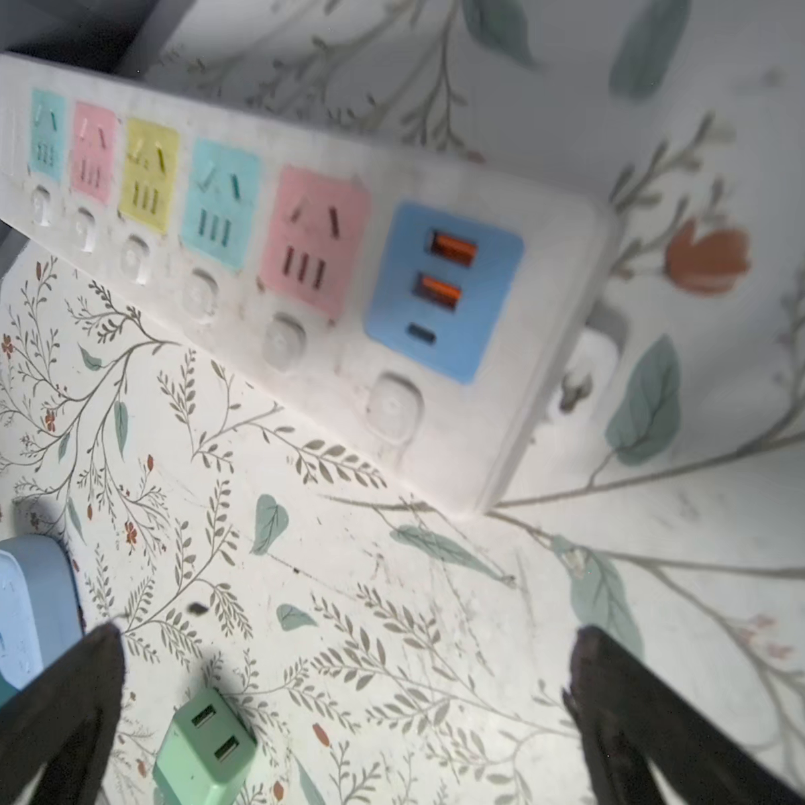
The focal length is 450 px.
> Suppose the white power strip gets towed away from the pale blue square socket block at column 217, row 202. Which side of the white power strip is at the back, right or left?
left
> If one person said the white power strip is left of the pale blue square socket block at column 217, row 202 and another said the pale blue square socket block at column 217, row 202 is left of the white power strip, which claim would be wrong, the second claim or the first claim?
the first claim
